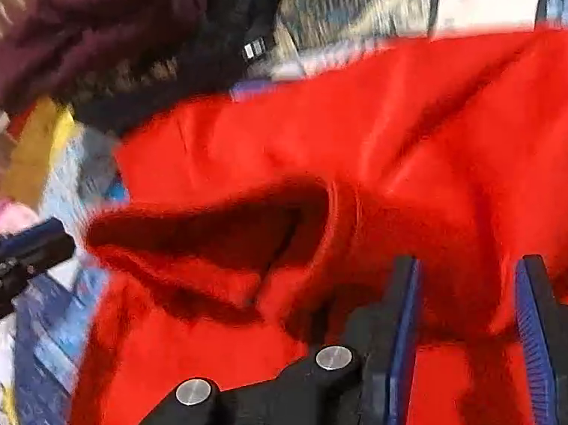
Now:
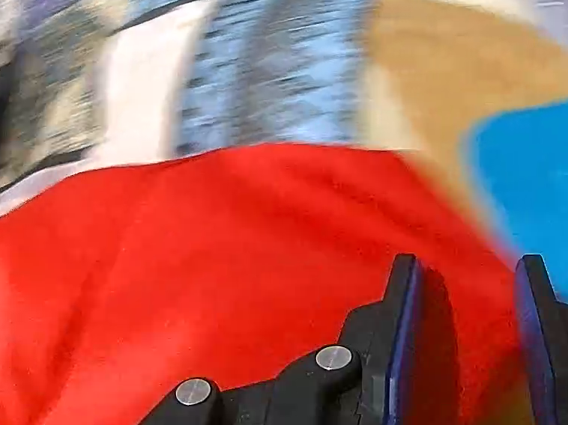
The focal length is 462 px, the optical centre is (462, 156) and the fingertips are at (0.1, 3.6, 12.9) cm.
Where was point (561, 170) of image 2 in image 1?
out of view
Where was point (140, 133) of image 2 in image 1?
[500, 25]
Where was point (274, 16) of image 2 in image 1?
out of view
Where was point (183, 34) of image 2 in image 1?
out of view
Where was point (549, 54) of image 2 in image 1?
out of view
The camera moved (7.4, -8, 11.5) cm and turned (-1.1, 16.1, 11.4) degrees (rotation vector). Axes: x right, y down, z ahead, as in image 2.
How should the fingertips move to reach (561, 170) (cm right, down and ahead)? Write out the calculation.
Same point in image 1: out of view, so can't triangulate
Depth by eye ≈ 18.4 cm
Right of the camera = (x - centre x) · depth / focal length = (561 - 462) · 18.4 / 462 = 3.9 cm
Down from the camera = (y - centre y) · depth / focal length = (170 - 156) · 18.4 / 462 = 0.6 cm
Offset = (right, down, depth) - fingertips = (3.9, 0.6, 18.4) - (0.1, 3.6, 12.9) = (3.8, -3.0, 5.5) cm
Between the fingers? no
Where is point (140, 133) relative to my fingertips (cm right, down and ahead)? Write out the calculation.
Same point in image 1: (500, 25)
Lens distortion: too large to triangulate
Depth by eye ≈ 18.1 cm
Right of the camera ≈ -15.4 cm
Down from the camera ≈ -1.1 cm
Offset = (right, down, depth) - fingertips = (-15.4, -1.1, 18.1) - (0.1, 3.6, 12.9) = (-15.5, -4.7, 5.2) cm
Between the fingers? no
